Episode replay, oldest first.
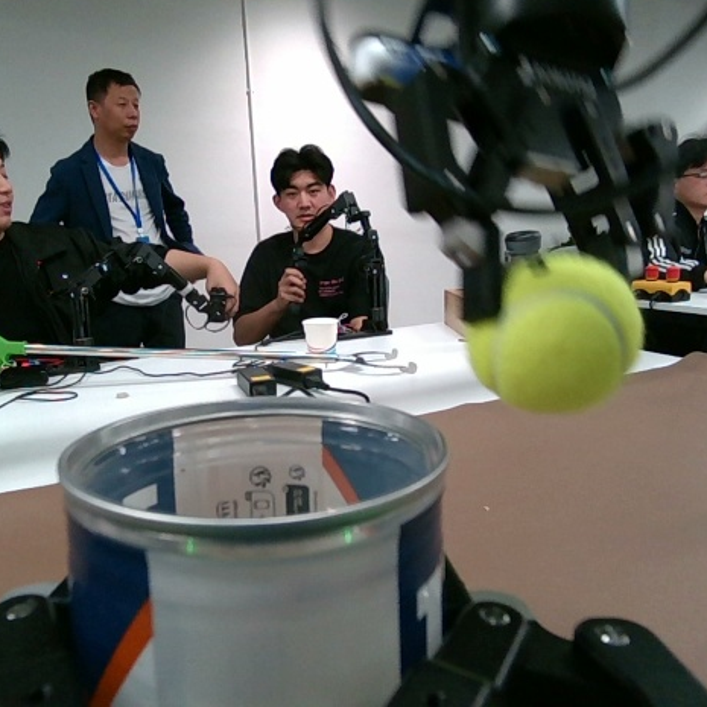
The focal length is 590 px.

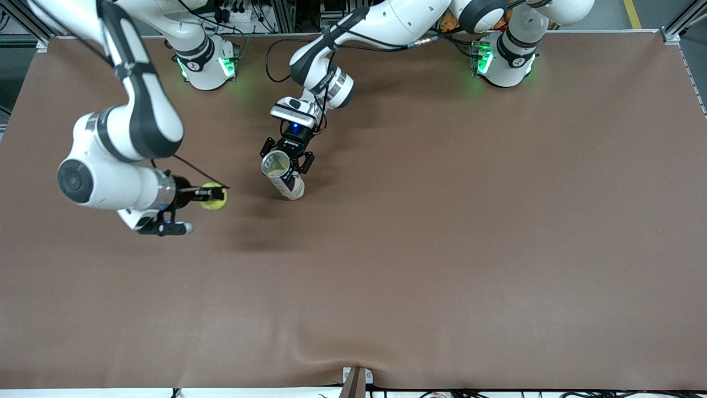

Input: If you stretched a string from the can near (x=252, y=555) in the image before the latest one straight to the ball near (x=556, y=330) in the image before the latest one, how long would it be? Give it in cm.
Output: 20.3 centimeters
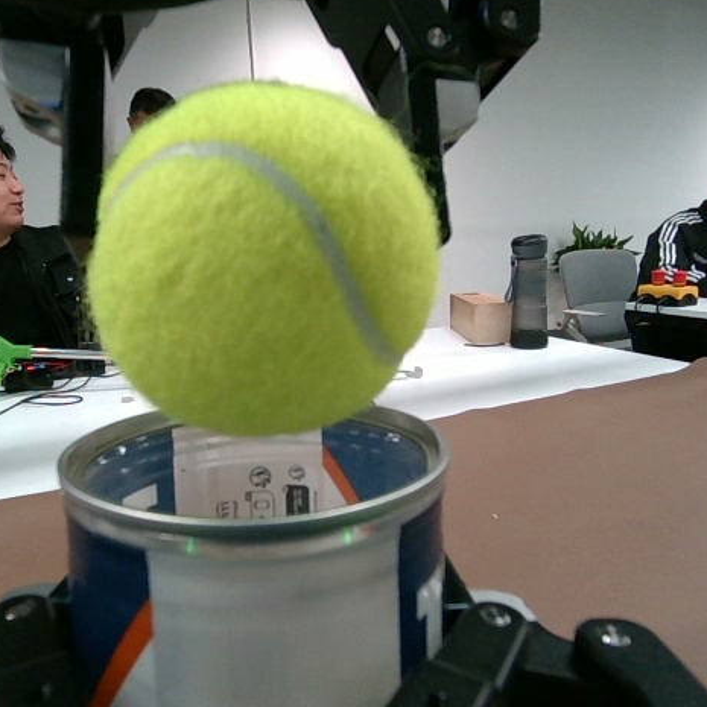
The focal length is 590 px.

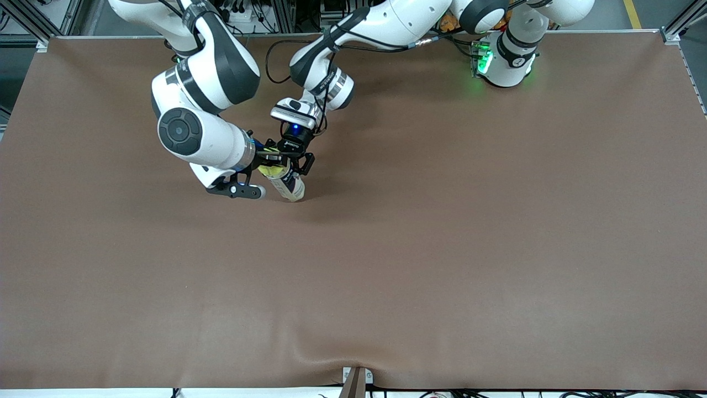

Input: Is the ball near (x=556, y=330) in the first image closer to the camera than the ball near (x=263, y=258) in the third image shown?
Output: no
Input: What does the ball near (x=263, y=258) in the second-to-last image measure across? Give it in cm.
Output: 5.2 centimeters
